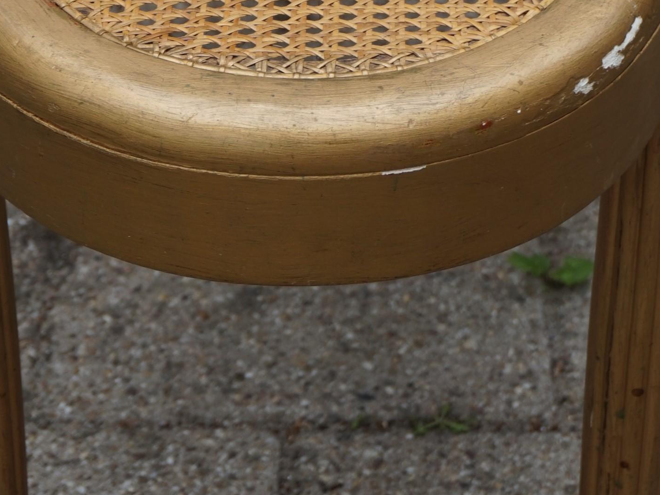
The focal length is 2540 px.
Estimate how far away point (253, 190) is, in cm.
104.1
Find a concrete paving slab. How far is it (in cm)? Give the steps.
Location: (291, 347)
Endpoints: (48, 347), (543, 347)
Apparent span = 543 - 48 = 495 px
Actual span ≈ 30.1 cm
Distance from the camera = focal length × actual span / apparent span = 2540 × 30.1 / 495 = 154.5 cm
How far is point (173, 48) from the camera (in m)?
1.064
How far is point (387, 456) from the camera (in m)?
1.481
